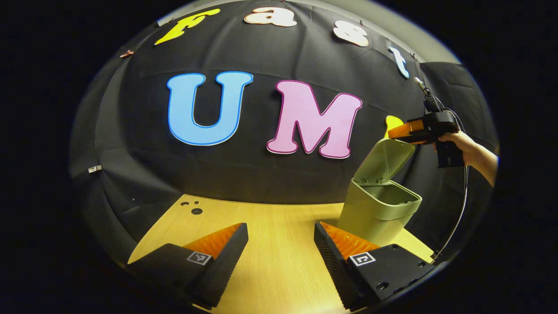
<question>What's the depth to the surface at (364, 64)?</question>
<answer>~17.3 in</answer>
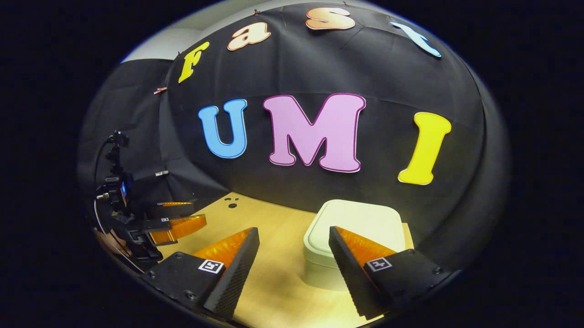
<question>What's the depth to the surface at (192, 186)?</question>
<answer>~33.0 in</answer>
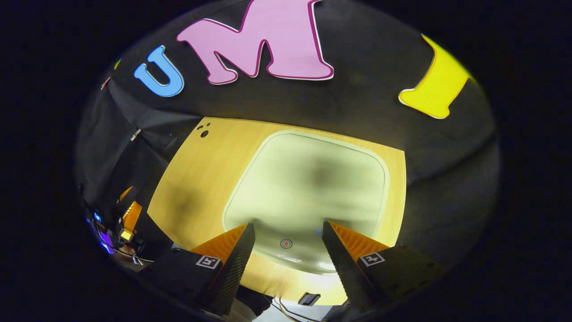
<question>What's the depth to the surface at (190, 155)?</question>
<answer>~24.7 in</answer>
